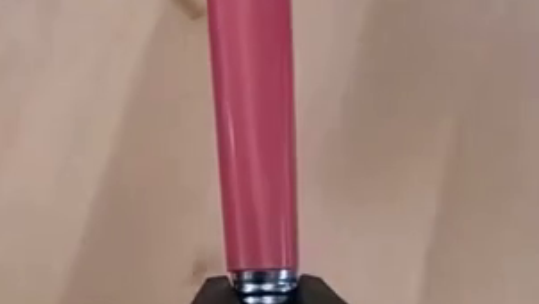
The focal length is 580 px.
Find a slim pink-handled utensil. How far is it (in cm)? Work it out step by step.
Location: (248, 222)
Edges: (215, 97), (293, 95)
Apparent size = √((293 − 215)² + (97 − 95)²) = 78 px
Real size ≈ 1.3 cm
Depth = focal length × real size / apparent size = 580 × 1.3 / 78 = 9.7 cm
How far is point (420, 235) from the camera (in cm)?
24.5
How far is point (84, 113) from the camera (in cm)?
25.0
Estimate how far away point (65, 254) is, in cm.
23.8
